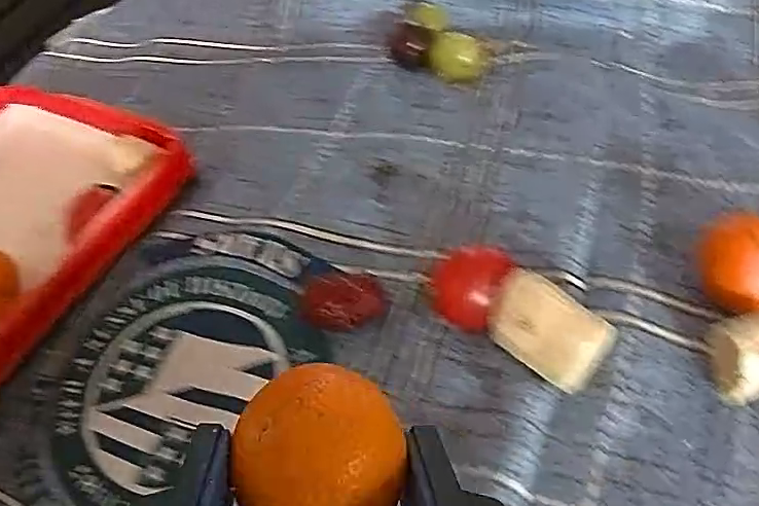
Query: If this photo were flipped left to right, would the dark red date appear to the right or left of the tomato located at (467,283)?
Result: Right.
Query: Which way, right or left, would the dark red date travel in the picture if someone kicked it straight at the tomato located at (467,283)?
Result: Right.
